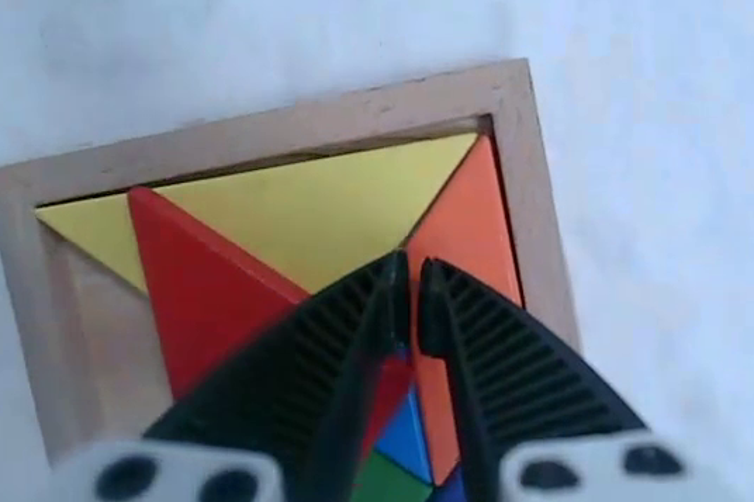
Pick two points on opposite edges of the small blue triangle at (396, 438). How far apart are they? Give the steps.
Physical size ≈ 1.0 cm
Edge pixels: (376, 442), (424, 434)
Size in pixels = √((424 − 376)² + (442 − 434)²) = 49 px
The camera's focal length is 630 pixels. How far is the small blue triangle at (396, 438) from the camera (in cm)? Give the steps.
Distance from the camera = focal length × physical size / size in pixels = 630 × 1.0 / 49 = 12.9 cm
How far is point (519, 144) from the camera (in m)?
0.132
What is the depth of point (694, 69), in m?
0.135
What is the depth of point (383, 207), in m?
0.132
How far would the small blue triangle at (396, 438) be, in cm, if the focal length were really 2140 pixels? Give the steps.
Distance from the camera = focal length × physical size / size in pixels = 2140 × 1.0 / 49 = 43.7 cm
